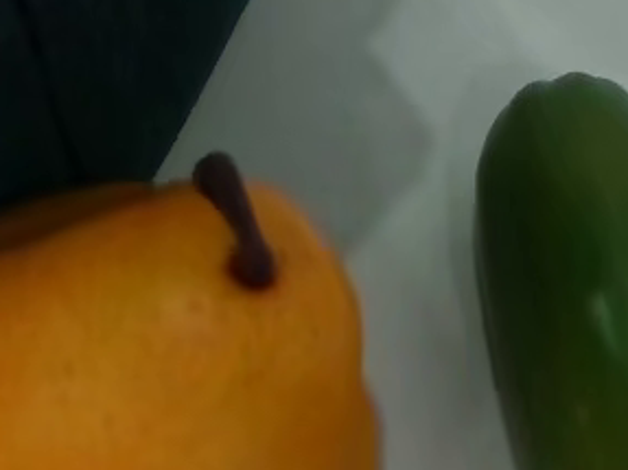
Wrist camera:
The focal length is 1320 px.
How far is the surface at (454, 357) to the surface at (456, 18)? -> Estimated: 8.0 cm.
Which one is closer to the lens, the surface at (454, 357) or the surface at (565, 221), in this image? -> The surface at (565, 221) is the nearer one.
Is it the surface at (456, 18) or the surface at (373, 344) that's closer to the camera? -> I'd say the surface at (373, 344).
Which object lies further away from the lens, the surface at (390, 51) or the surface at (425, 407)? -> The more distant is the surface at (390, 51).
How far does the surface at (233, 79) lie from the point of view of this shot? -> I'd estimate 25.8 cm.
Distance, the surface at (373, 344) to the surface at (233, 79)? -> The distance is about 6.1 cm.
